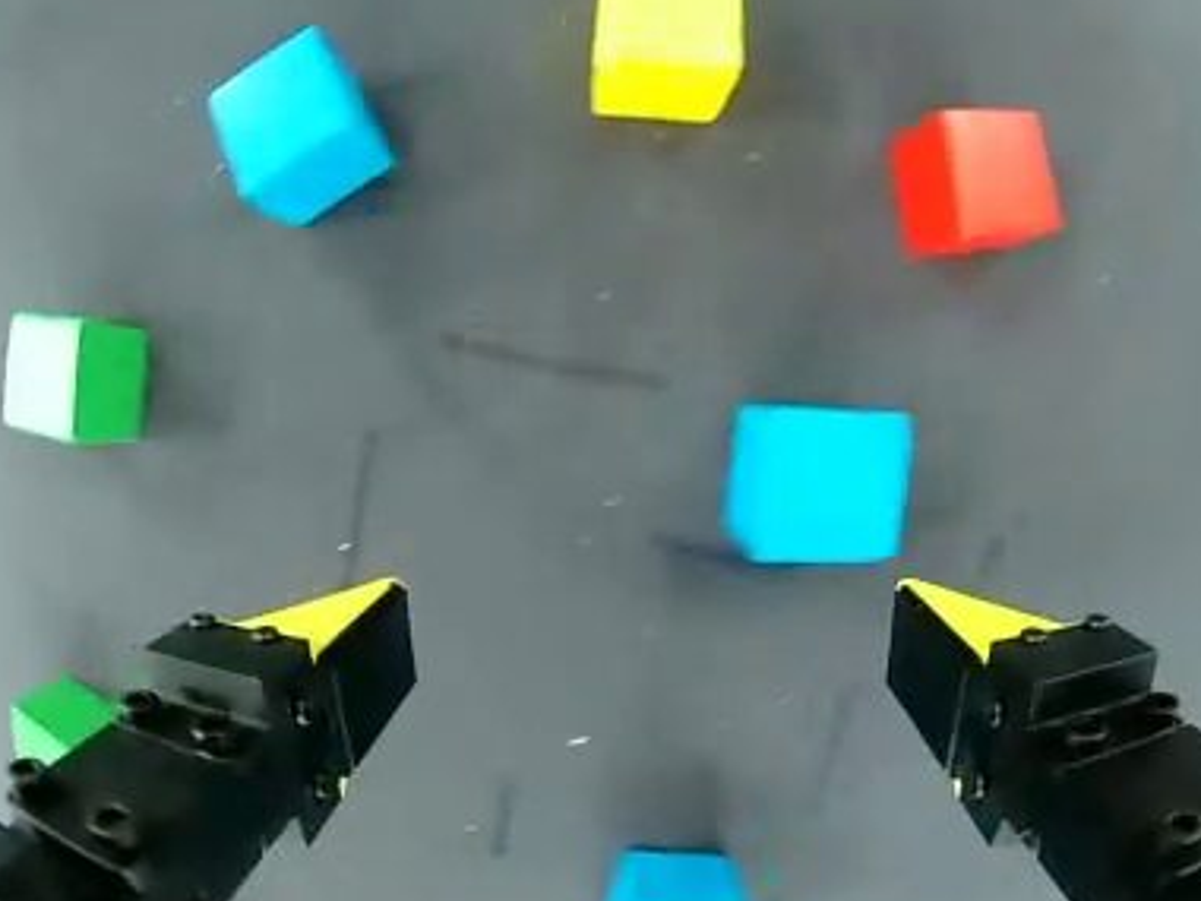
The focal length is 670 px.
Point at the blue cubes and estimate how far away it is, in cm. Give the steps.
Location: (813, 485)
Edges: (814, 563), (822, 405)
Apparent span = sqrt((822 - 814)^2 + (563 - 405)^2) = 158 px
Actual span: about 3.2 cm
Depth = focal length * actual span / apparent span = 670 * 3.2 / 158 = 13.6 cm
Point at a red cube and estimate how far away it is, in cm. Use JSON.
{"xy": [971, 181], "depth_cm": 13.6}
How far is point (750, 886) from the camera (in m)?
0.15
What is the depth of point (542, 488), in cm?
15.0
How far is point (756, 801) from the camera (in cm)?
15.2
